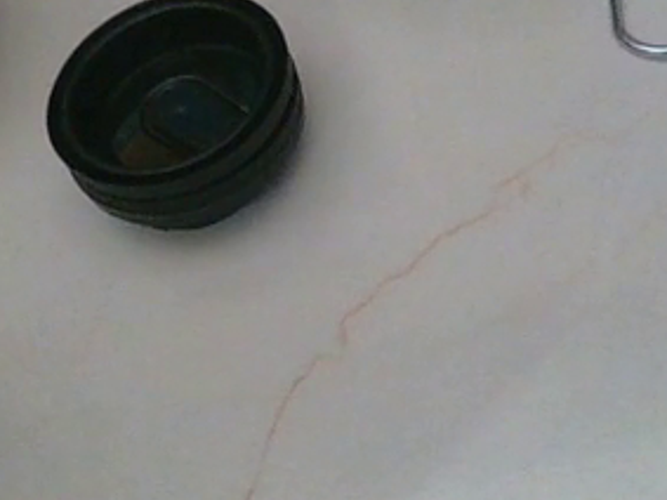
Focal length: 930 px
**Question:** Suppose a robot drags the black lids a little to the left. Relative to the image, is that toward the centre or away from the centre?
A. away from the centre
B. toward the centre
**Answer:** A. away from the centre

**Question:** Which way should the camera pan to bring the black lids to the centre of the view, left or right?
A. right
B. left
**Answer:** B. left

